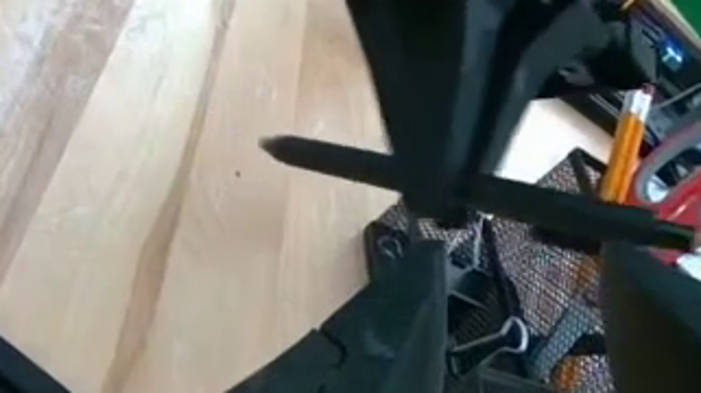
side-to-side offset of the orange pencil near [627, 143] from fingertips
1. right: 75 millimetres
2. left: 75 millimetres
1. right: 75 millimetres
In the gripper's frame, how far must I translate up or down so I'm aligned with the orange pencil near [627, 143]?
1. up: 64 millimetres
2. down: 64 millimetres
2. down: 64 millimetres
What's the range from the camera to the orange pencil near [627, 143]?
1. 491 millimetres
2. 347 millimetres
2. 347 millimetres
